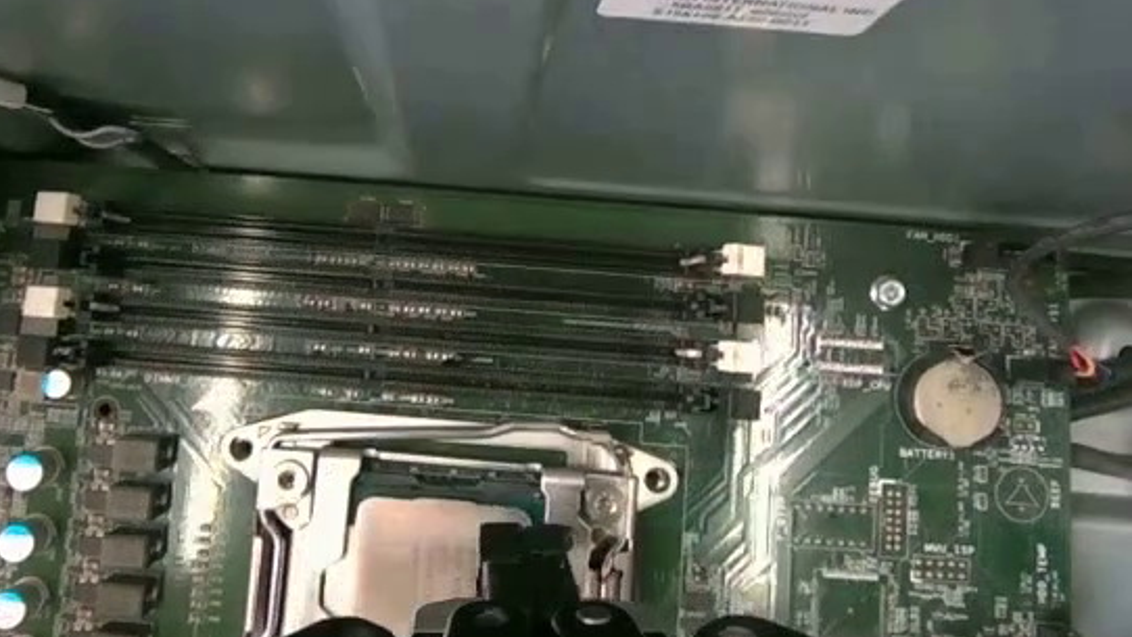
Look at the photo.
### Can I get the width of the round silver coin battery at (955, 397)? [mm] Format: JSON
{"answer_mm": 20}

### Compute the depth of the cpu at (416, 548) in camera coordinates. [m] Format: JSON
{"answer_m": 0.177}

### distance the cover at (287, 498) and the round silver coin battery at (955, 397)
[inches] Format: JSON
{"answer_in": 5.9}

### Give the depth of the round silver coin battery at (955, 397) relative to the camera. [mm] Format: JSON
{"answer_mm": 184}

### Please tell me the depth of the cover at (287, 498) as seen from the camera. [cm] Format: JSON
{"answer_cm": 18.1}

